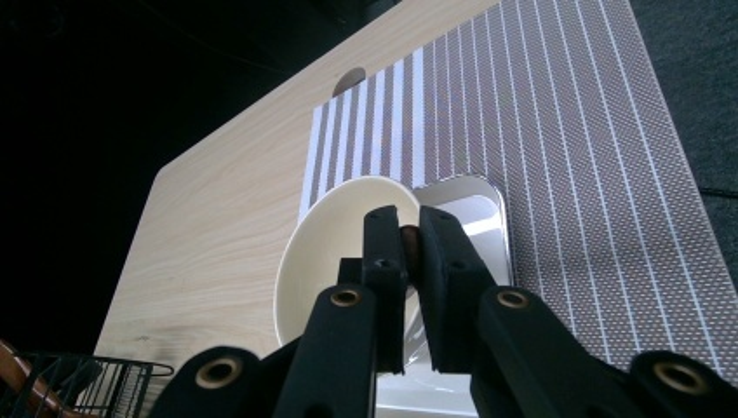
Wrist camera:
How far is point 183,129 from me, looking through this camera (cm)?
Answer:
About 143.5 cm from the camera.
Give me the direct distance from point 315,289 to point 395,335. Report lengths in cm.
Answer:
19.0 cm
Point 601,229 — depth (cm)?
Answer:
The depth is 20.1 cm.
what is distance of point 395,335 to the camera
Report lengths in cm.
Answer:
7.9 cm.
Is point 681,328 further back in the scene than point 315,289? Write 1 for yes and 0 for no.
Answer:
0
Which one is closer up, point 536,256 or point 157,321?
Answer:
Point 536,256 is closer.
